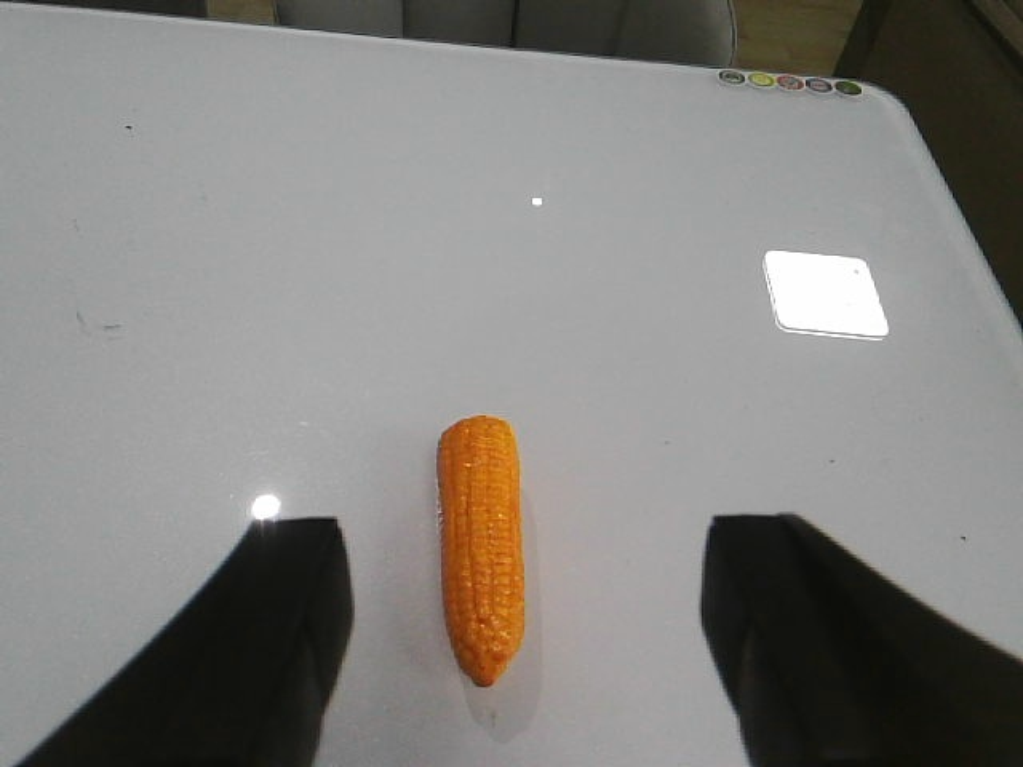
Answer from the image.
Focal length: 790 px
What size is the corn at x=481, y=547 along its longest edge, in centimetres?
About 13.3 centimeters

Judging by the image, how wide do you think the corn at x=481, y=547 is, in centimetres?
About 3.9 centimeters

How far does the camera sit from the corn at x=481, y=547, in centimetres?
About 37.3 centimeters

